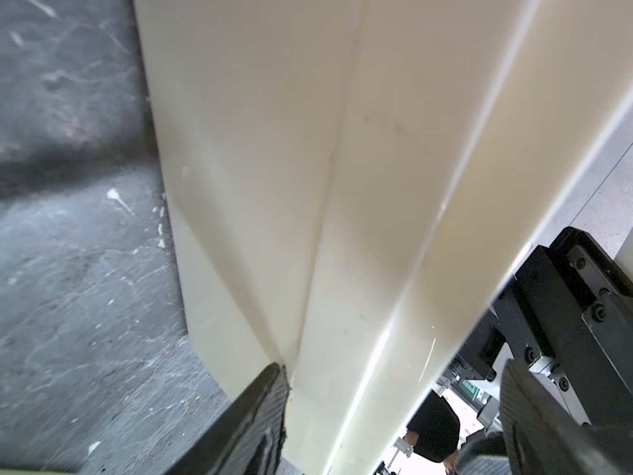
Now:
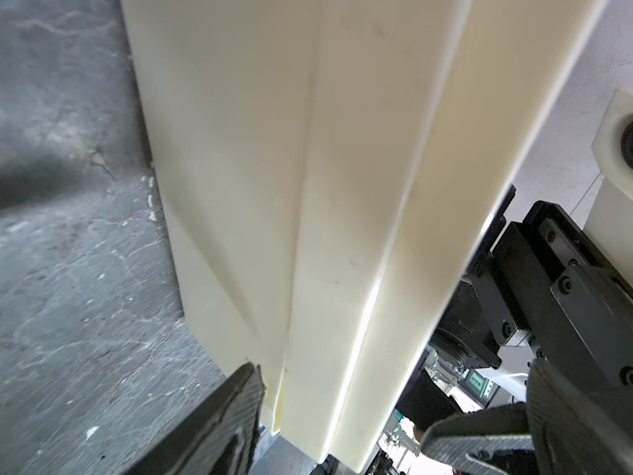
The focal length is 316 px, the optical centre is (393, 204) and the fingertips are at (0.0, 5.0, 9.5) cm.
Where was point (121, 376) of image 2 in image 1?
[124, 393]
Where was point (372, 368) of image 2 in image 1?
[376, 404]
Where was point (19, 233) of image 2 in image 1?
[35, 267]
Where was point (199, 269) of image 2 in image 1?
[208, 283]
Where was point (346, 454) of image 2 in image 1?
out of view
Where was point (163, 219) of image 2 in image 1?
[171, 245]
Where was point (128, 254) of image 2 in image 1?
[137, 280]
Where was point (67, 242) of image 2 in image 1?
[79, 272]
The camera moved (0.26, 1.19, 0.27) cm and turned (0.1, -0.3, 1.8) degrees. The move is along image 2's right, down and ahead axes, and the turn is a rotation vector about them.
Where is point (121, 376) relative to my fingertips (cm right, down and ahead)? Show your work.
Same point in image 1: (124, 393)
Lens distortion: small
With the camera's turn undone = (124, 393) rotated by (-0.1, 0.3, -1.8) degrees = (133, 401)
Shift in y = 401 - 376 = 25 px
Pixels from centre = 401 - 204 = 197 px
Depth = (focal length × move down - pixels from centre × move ahead) / shift = (316 × 1.19 - 197 × 0.27) / 25 = (376.04 - 53.19) / 25 = 322.85 / 25 = 12.9 cm
Right of the camera ≈ -11.1 cm
Down from the camera ≈ 6.6 cm
From the fingertips = (right, down, depth) - fingertips = (-11.1, 6.6, 12.9) - (0.0, 5.0, 9.5) = (-11.1, 1.6, 3.4) cm
Would the fingertips close on that exact spot? no
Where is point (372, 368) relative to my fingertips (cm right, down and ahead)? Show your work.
Same point in image 1: (376, 404)
Lens distortion: small
With the camera's turn undone = (376, 404) rotated by (-0.1, 0.3, -1.8) degrees = (384, 405)
Shift in y = 405 - 368 = 37 px
Pixels from centre = 405 - 204 = 201 px
Depth = (focal length × move down - pixels from centre × move ahead) / shift = (316 × 1.19 - 201 × 0.27) / 37 = (376.04 - 54.27) / 37 = 321.77 / 37 = 8.7 cm
Right of the camera ≈ -0.6 cm
Down from the camera ≈ 4.2 cm
From the fingertips = (right, down, depth) - fingertips = (-0.6, 4.2, 8.7) - (0.0, 5.0, 9.5) = (-0.6, -0.8, -0.8) cm
Would the fingertips close on that exact spot? maybe
